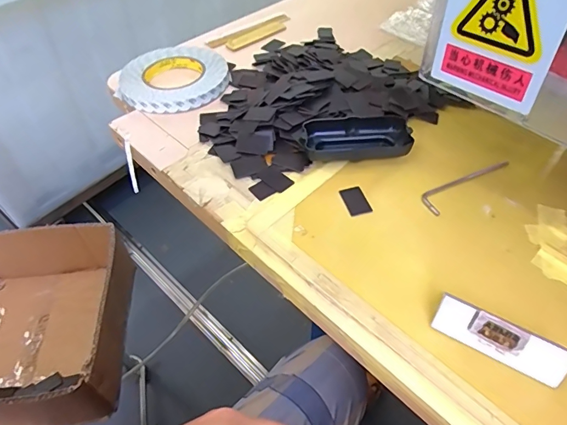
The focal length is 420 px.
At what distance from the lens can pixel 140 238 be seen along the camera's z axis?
1429 mm

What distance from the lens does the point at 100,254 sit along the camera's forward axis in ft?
2.316

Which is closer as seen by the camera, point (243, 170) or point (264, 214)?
point (264, 214)

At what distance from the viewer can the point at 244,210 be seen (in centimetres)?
42.2

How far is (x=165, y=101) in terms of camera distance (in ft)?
1.730

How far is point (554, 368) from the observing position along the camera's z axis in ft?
0.951

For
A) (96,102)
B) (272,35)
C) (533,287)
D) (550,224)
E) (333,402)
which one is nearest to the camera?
(533,287)

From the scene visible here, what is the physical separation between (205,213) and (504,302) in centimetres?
28.4

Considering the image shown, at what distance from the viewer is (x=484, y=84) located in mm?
309

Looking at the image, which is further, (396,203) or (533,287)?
(396,203)

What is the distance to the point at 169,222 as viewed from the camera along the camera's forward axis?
1425 mm

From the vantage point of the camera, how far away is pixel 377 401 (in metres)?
1.044

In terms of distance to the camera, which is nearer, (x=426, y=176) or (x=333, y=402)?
(x=426, y=176)

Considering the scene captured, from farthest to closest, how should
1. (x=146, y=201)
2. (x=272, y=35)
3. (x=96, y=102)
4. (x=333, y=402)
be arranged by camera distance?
1. (x=146, y=201)
2. (x=96, y=102)
3. (x=272, y=35)
4. (x=333, y=402)

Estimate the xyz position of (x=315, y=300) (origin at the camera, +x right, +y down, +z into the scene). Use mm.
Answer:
(27, 74, 357)

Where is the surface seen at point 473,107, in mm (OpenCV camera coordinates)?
(233, -129, 520)

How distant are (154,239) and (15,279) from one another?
2.268 feet

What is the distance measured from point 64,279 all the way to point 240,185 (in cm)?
44.0

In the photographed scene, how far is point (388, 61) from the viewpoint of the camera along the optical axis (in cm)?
59.8

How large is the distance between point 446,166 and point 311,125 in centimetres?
14.9

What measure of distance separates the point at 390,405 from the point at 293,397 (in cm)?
64.0

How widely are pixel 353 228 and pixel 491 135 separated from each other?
0.704ft

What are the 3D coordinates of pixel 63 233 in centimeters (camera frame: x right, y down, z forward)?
(-34.1, 3.3, 65.6)
